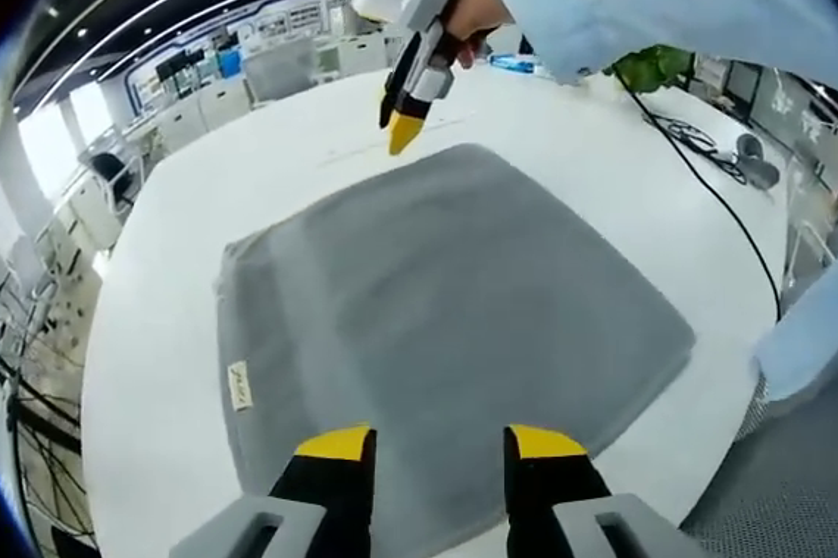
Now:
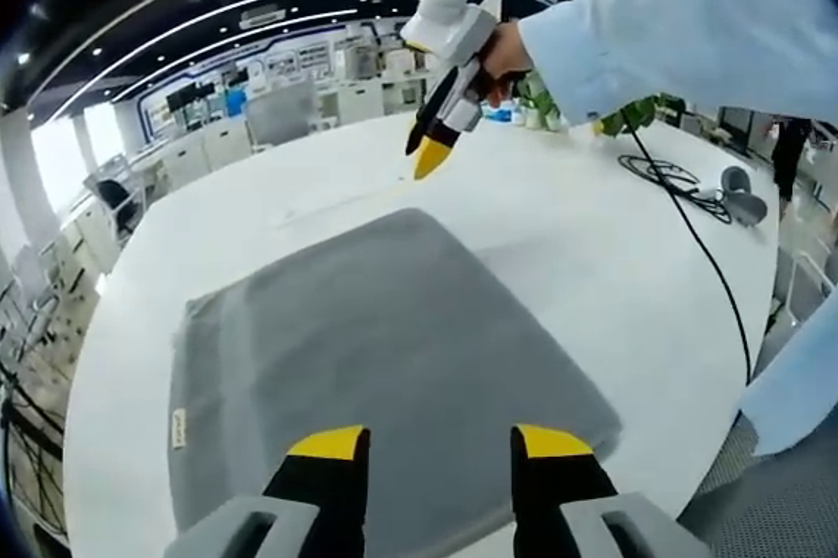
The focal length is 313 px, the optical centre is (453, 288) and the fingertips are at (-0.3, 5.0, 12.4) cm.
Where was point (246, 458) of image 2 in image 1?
[337, 409]
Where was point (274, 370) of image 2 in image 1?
[348, 310]
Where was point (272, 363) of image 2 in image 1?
[345, 302]
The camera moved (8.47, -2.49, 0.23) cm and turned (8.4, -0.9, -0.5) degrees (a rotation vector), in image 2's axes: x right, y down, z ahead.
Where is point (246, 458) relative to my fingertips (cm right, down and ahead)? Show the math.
In image 1: (337, 409)
Lens distortion: too large to triangulate
Depth ≈ 17.6 cm
Right of the camera ≈ -16.1 cm
Down from the camera ≈ 13.3 cm
From the fingertips = (right, down, depth) − fingertips = (-16.1, 13.3, 17.6) − (-0.3, 5.0, 12.4) = (-15.8, 8.3, 5.2) cm
Between the fingers? no
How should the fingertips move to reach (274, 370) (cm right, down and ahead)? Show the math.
In image 1: (348, 310)
Lens distortion: too large to triangulate
Depth ≈ 23.9 cm
Right of the camera ≈ -16.0 cm
Down from the camera ≈ 7.3 cm
From the fingertips = (right, down, depth) − fingertips = (-16.0, 7.3, 23.9) − (-0.3, 5.0, 12.4) = (-15.7, 2.3, 11.5) cm
Between the fingers? no
